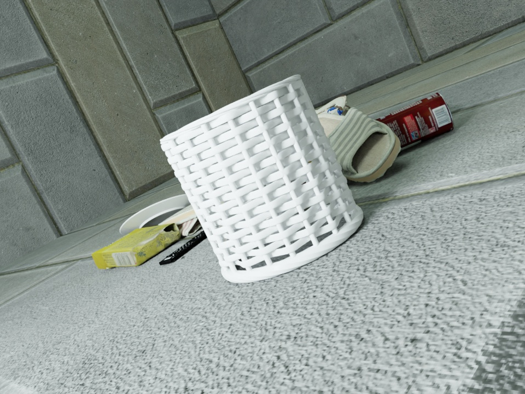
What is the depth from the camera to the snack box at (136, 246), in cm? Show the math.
Edge pixels: (98, 268), (176, 225)
Physical size across the view ≈ 18.3 cm
Apparent size = √((176 - 98)² + (268 - 225)²) = 89 px
Focal length ≈ 500 px
Depth = focal length · physical size / apparent size = 500 · 18.3 / 89 = 102.8 cm
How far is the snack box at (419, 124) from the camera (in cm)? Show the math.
Edge pixels: (378, 120), (439, 93)
Physical size across the view ≈ 11.5 cm
Apparent size = √((439 - 378)² + (120 - 93)²) = 67 px
Depth = focal length · physical size / apparent size = 500 · 11.5 / 67 = 85.8 cm
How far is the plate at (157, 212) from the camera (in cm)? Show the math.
Edge pixels: (119, 232), (187, 198)
Physical size across the view ≈ 17.6 cm
Apparent size = √((187 - 119)² + (232 - 198)²) = 76 px
Depth = focal length · physical size / apparent size = 500 · 17.6 / 76 = 115.8 cm
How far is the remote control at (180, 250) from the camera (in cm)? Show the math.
Edge pixels: (160, 264), (205, 232)
Physical size across the view ≈ 9.8 cm
Apparent size = √((205 - 160)² + (264 - 232)²) = 55 px
Depth = focal length · physical size / apparent size = 500 · 9.8 / 55 = 89.1 cm
